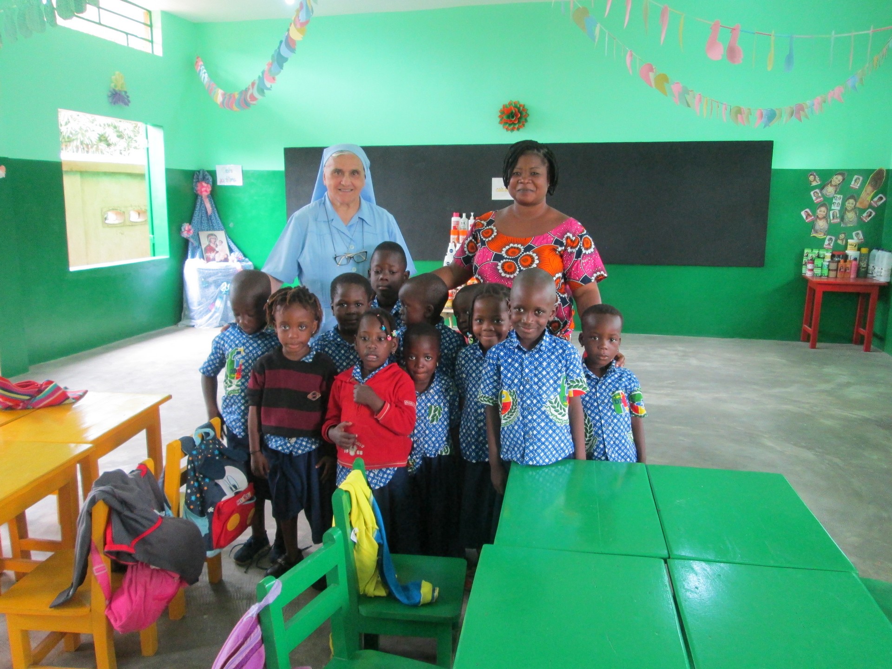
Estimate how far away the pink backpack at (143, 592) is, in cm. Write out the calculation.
Edge pixels: (90, 548), (184, 584)
Actual span ≈ 27.6 cm
Span in pixels = √((184 − 90)² + (584 − 548)²) = 101 px
Focal length ≈ 630 px
Distance = focal length × actual span / span in pixels = 630 × 27.6 / 101 = 172.2 cm
